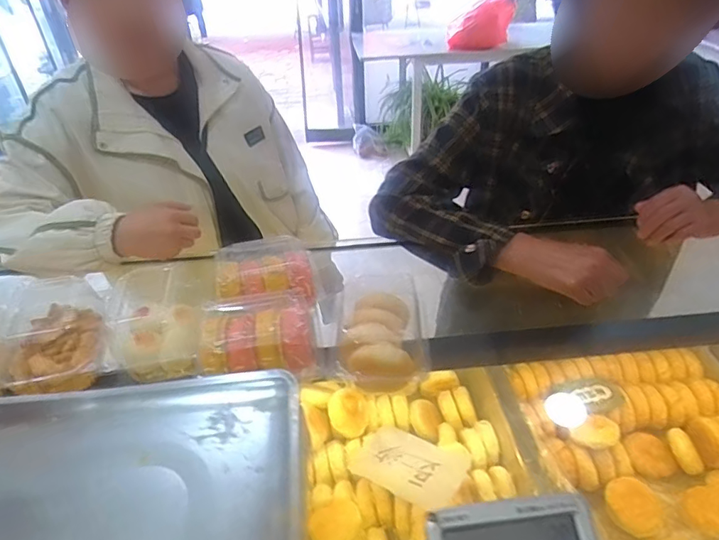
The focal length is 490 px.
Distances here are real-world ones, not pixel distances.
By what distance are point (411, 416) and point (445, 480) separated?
0.142 m

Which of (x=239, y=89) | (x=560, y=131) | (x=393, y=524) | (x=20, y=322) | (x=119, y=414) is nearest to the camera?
(x=119, y=414)

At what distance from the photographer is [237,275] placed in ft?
1.946

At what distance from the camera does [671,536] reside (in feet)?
2.157

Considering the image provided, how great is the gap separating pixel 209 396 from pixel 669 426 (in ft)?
2.288

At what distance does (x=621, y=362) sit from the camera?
816mm

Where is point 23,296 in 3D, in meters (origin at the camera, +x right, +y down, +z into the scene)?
(-0.400, 0.032, 0.588)

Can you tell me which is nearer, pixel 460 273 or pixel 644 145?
pixel 460 273

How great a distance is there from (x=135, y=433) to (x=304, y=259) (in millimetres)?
284

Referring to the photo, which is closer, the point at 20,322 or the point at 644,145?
the point at 20,322

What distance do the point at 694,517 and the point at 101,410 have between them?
73.4 centimetres

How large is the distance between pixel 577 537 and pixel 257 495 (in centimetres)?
25.6

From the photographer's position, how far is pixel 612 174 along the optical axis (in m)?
0.813

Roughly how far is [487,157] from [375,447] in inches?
18.67

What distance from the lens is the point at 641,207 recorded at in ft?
2.325

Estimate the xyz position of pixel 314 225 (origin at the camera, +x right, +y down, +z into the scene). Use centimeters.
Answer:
(-10.8, -10.6, 118.0)

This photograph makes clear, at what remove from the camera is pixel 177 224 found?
72.5 cm

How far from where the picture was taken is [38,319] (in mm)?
590

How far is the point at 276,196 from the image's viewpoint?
1.044 meters

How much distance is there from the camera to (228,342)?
1.681ft

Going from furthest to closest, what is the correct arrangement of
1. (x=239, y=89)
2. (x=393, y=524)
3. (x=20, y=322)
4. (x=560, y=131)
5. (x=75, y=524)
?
(x=239, y=89)
(x=560, y=131)
(x=393, y=524)
(x=20, y=322)
(x=75, y=524)

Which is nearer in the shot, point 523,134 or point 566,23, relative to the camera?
point 566,23

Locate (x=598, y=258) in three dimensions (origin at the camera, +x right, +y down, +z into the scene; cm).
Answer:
(30.2, -1.5, 62.4)
